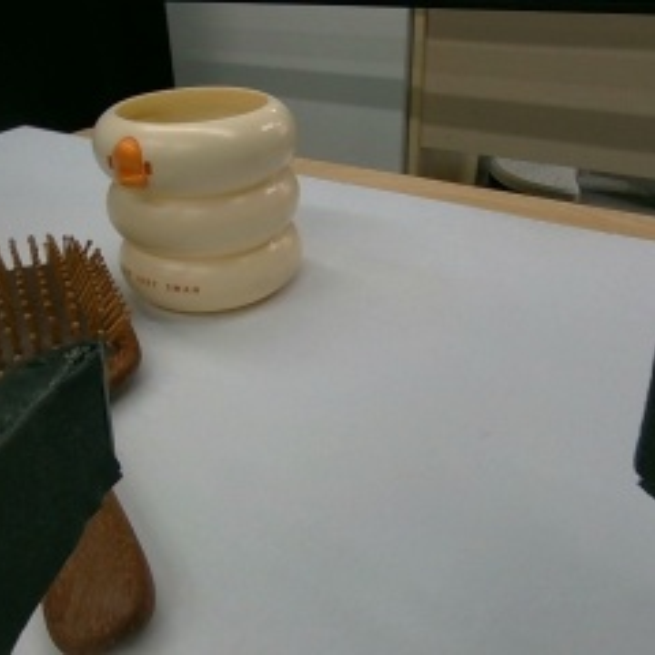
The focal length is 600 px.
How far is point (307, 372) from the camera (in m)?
0.274
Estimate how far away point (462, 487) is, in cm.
21.4
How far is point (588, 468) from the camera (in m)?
0.219
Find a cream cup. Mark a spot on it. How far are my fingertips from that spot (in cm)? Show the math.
Where the fingertips would meet: pixel (367, 361), depth: about 11.2 cm
Cream cup: pixel (208, 282), depth: about 30.1 cm
Ahead = object depth - fingertip depth = 30.1 - 11.2 = 18.9 cm
Right of the fingertips: about -6.6 cm
Down from the fingertips: about -2.9 cm
Straight-line distance = sqrt(ahead^2 + right^2 + down^2) = sqrt(18.9^2 + (-6.6)^2 + (-2.9)^2) = 20.2 cm
